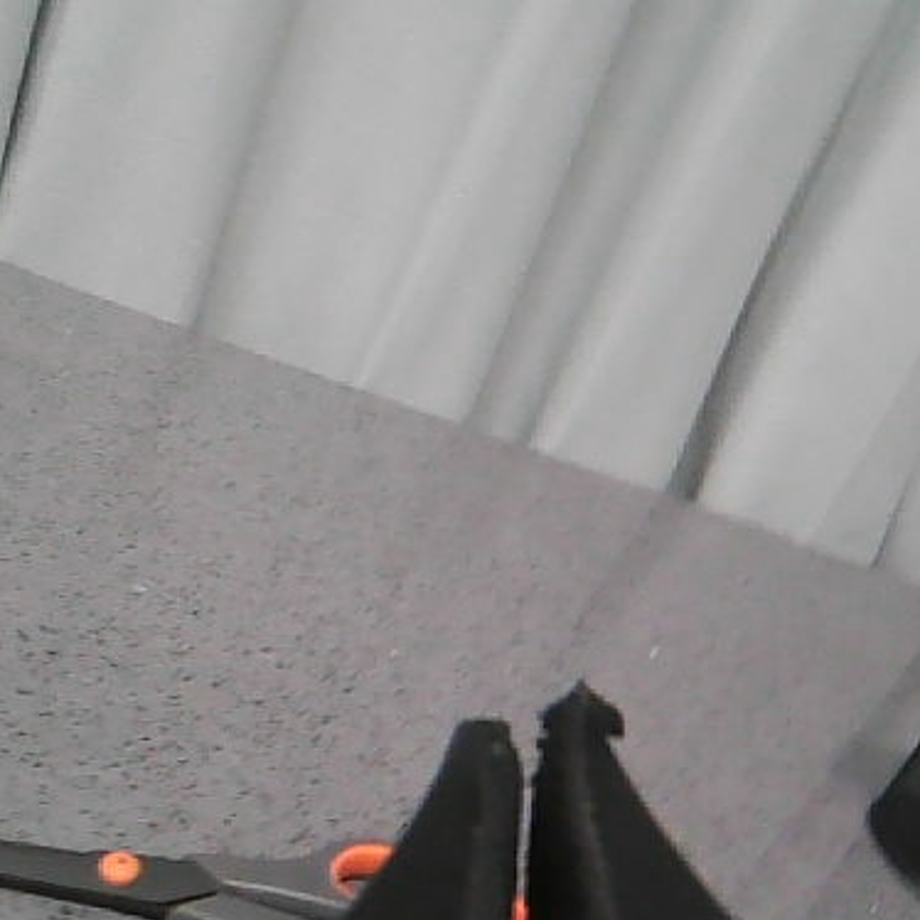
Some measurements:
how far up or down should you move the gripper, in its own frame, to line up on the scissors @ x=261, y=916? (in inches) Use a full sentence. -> The up/down move of the end effector in its own frame that lines it up with the scissors @ x=261, y=916 is 5.7 inches down.
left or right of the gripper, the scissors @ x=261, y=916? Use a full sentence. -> To grasp the scissors @ x=261, y=916, the jaws have to slide left.
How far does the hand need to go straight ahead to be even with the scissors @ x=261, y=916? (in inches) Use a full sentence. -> Counting only the direction the gripper points, the scissors @ x=261, y=916 is ahead of the jaw tips by 6.0 inches.
